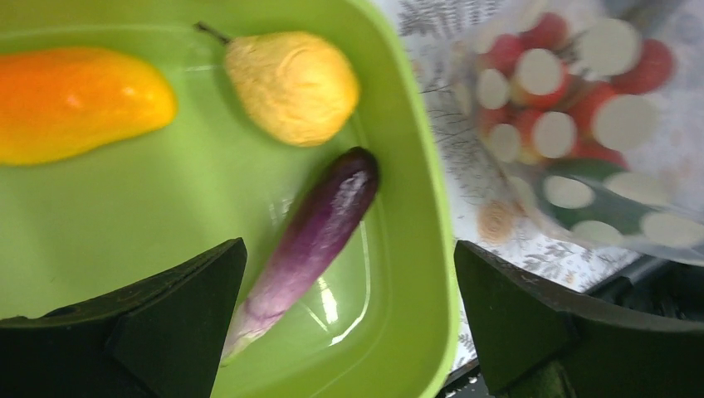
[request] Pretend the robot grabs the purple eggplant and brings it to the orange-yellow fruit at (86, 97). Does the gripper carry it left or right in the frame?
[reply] left
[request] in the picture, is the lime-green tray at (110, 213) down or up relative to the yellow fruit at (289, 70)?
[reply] down
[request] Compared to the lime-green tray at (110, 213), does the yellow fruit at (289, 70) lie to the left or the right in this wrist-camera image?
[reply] right
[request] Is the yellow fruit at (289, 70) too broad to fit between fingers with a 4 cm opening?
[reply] yes
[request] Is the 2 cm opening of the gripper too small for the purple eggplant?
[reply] yes
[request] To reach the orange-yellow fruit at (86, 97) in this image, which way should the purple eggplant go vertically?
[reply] up
